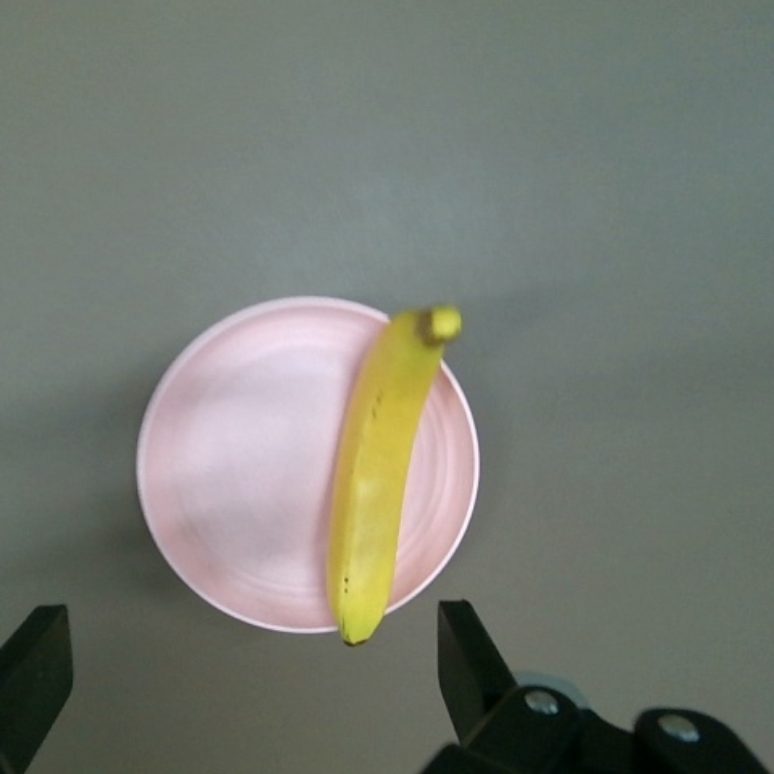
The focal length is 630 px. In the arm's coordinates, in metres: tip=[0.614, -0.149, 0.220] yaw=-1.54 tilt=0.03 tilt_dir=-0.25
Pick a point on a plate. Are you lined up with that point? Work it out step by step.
Plate: pixel (236, 467)
Spot straight below the gripper: (272, 456)
Error right in the picture ≈ -0.022 m
Error up in the picture ≈ -0.006 m
Picture right, in the arm's axes = (cos(yaw), sin(yaw)) = (cos(-1.54), sin(-1.54)) = (0.031, -1.000)
Picture up, in the arm's axes = (-sin(yaw), cos(yaw)) = (1.000, 0.031)
Move = error right * picture right + error up * picture up = -0.022 * (0.031, -1.000) + (-0.006) * (1.000, 0.031) = (-0.007, 0.022) m
New position = tip + move = (0.614, -0.149) + (-0.007, 0.022) = (0.607, -0.127) m
Distance to move = sqrt((-0.007)^2 + 0.022^2) = 0.023 m
Lined up (within 0.02 m)? 0.023 >= 0.02, so no
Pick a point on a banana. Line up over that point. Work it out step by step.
Banana: pixel (382, 474)
Spot straight below the gripper: (272, 456)
Error right in the picture ≈ 0.060 m
Error up in the picture ≈ -0.003 m
Picture right, in the arm's axes = (cos(yaw), sin(yaw)) = (cos(-1.54), sin(-1.54)) = (0.031, -1.000)
Picture up, in the arm's axes = (-sin(yaw), cos(yaw)) = (1.000, 0.031)
Move = error right * picture right + error up * picture up = 0.060 * (0.031, -1.000) + (-0.003) * (1.000, 0.031) = (-0.001, -0.060) m
New position = tip + move = (0.614, -0.149) + (-0.001, -0.060) = (0.613, -0.209) m
Distance to move = sqrt((-0.001)^2 + (-0.060)^2) = 0.060 m
Lined up before moving (within 0.02 m)? 0.060 >= 0.02, so no
